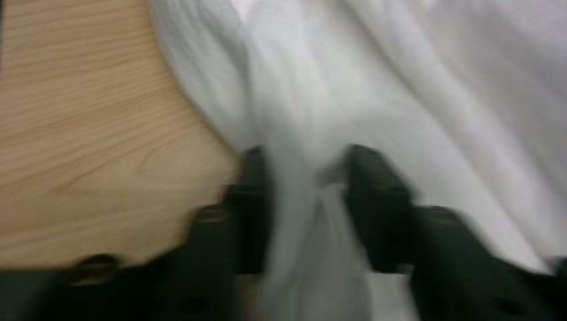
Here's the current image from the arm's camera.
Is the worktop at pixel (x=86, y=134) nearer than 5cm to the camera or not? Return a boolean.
False
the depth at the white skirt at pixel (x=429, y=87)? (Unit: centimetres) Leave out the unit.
14.8
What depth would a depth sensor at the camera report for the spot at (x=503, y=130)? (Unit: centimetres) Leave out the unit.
14.5
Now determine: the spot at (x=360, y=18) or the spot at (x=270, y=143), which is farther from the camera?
spot at (x=360, y=18)
